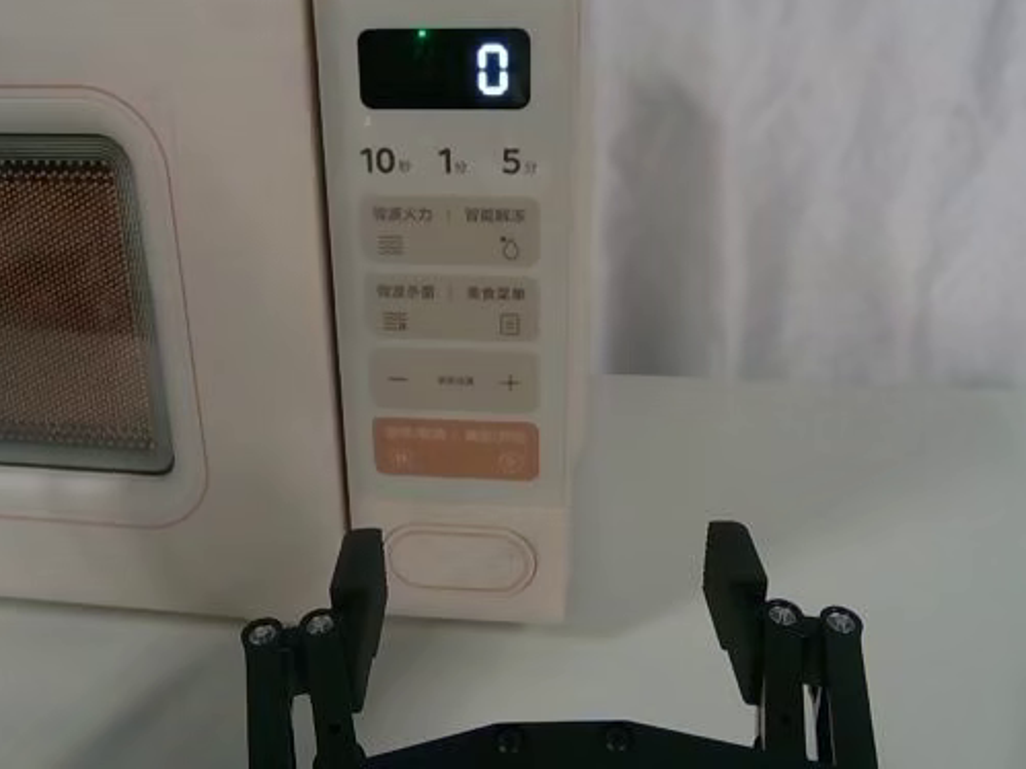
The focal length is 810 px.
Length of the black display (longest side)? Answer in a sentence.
I'd put the black display at 52 mm.
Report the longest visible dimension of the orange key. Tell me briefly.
Around 59 mm long.
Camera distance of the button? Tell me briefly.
303 mm.
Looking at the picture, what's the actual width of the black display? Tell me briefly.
About 24 mm.
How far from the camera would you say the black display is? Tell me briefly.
Roughly 246 mm from the viewpoint.
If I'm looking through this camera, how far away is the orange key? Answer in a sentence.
I'd say 288 mm.
